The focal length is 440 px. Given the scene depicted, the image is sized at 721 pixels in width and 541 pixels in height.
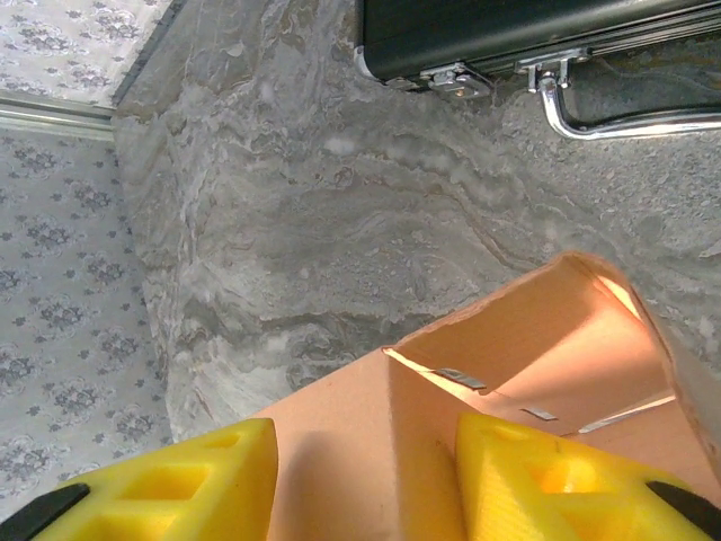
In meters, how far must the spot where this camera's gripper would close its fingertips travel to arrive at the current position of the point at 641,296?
0.188

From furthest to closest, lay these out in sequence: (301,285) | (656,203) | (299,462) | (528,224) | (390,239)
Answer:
1. (301,285)
2. (390,239)
3. (528,224)
4. (656,203)
5. (299,462)

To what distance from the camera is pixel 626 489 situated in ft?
0.201

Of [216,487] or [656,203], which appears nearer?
[216,487]

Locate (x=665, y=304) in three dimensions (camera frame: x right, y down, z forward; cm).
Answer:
(14.7, 1.6, 21.2)

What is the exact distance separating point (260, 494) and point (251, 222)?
1.243 ft

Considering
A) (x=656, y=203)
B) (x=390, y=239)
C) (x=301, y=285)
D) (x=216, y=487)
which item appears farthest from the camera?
(x=301, y=285)

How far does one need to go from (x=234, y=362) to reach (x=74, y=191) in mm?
403

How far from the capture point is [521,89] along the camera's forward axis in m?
0.249

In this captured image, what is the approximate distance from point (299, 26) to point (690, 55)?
0.936ft

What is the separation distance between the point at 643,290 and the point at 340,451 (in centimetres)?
19.2

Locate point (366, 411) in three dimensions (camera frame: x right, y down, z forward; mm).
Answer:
(1, 31, 98)

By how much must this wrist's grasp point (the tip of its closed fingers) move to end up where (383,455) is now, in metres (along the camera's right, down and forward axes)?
(0.003, 0.001, -0.008)

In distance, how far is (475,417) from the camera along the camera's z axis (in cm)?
8.8

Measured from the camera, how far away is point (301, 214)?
386 mm

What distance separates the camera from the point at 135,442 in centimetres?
61.8

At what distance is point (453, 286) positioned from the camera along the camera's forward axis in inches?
11.44

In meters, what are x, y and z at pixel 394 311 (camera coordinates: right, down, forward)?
(0.024, 0.030, 0.325)

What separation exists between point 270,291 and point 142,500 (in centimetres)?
37.0

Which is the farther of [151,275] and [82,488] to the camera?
[151,275]

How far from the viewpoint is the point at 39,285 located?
591mm

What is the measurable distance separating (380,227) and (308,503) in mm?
252

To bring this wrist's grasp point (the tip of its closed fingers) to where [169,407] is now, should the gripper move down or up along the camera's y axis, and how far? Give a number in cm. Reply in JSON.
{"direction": "down", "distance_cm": 15.5}

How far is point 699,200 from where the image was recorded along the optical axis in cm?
20.0

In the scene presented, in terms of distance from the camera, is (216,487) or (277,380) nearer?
(216,487)

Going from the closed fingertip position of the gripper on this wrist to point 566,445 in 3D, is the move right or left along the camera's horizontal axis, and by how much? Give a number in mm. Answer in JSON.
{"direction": "right", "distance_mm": 34}

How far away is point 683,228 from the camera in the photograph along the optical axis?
20.4 centimetres
